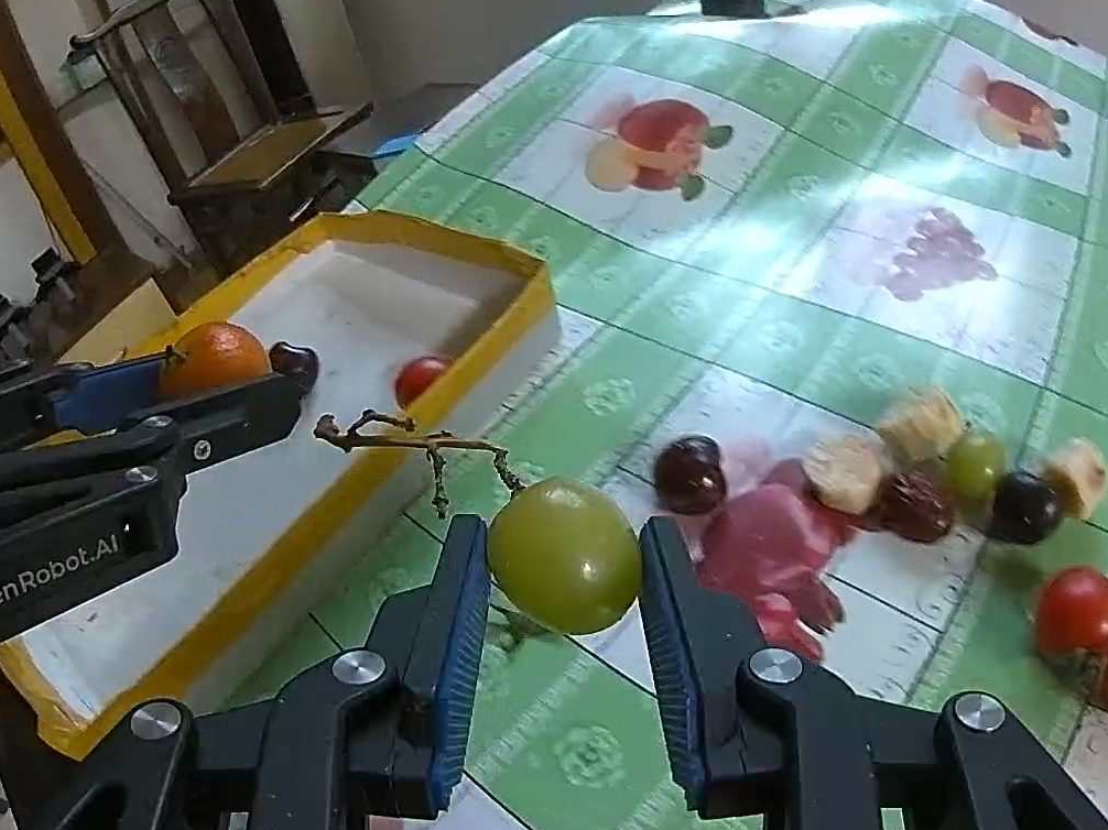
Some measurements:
From where the picture was taken, the orange tomato located at (217, 356) is about 17.3cm away.
The physical width of the green grape located at (566, 559) comes out to 2.4cm.
